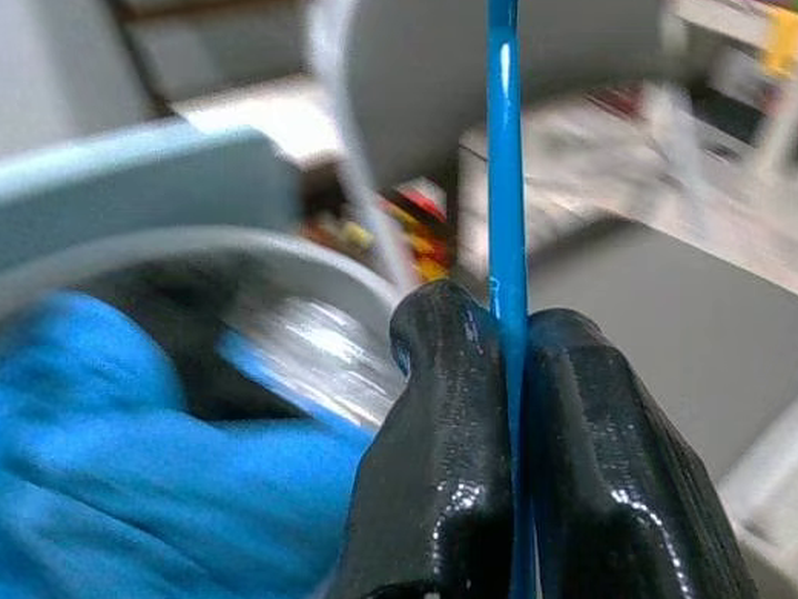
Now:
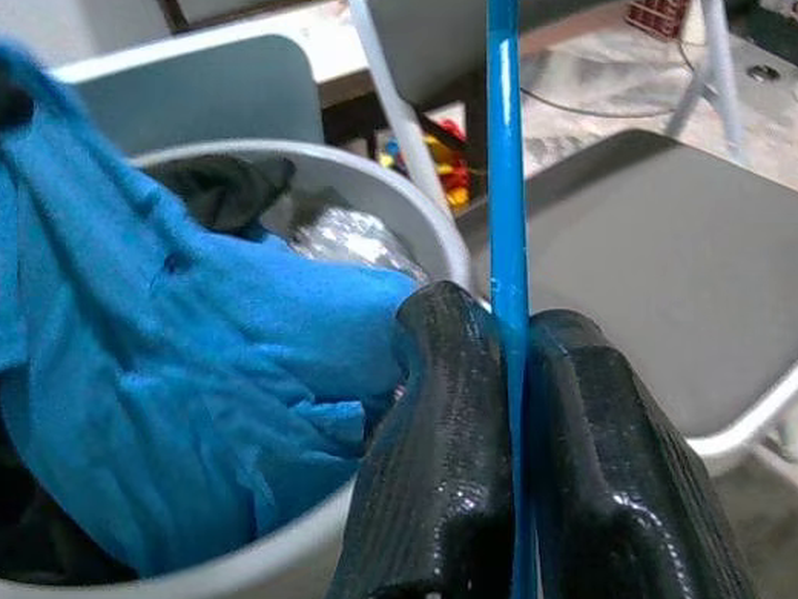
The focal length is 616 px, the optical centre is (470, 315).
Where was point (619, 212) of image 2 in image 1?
[594, 297]
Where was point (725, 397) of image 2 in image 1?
hidden
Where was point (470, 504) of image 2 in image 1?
on the gripper
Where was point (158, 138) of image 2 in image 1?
[142, 234]
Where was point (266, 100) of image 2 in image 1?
[251, 195]
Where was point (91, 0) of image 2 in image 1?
[72, 78]
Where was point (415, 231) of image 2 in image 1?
hidden
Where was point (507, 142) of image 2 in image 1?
moved
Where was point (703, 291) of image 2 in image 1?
[679, 378]
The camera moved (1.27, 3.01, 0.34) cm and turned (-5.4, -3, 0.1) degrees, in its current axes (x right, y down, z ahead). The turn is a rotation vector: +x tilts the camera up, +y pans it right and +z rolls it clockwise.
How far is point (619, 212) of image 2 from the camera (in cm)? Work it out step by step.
Match in image 1: (594, 297)
Lens distortion: small
With the camera's turn undone = (594, 297) rotated by (5.4, 3, -0.1) degrees = (629, 238)
Disparity in y = 238 − 212 = 26 px
Pixels from centre = 238 − 315 = -77 px
Depth = (focal length × move down − pixels from centre × move ahead) ÷ disparity = (616 × 3.01 − (-77) × 0.34) ÷ 26 = (1854.16 − (-26.18)) ÷ 26 = 1880.34 ÷ 26 = 72.3 cm
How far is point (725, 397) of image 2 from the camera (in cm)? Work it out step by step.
Match in image 1: hidden, so can't triangulate
Estimated depth ≈ 52.7 cm
